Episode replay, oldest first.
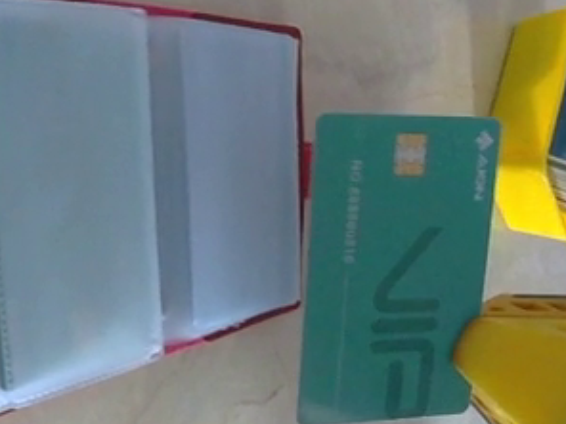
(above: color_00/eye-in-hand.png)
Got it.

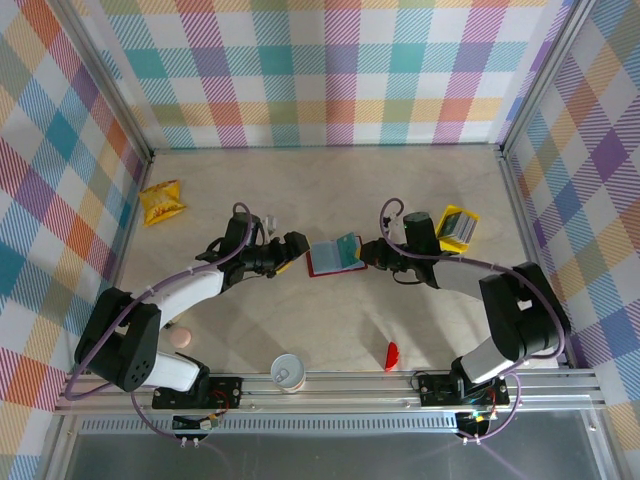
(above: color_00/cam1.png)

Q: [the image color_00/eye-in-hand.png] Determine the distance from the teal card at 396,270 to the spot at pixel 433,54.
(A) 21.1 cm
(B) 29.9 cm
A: (A)
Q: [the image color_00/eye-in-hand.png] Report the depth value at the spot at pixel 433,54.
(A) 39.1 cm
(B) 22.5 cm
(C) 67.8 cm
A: (A)
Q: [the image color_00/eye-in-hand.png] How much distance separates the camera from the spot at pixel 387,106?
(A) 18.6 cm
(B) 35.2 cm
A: (B)
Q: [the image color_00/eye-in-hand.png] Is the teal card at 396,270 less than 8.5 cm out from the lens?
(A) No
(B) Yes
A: (A)
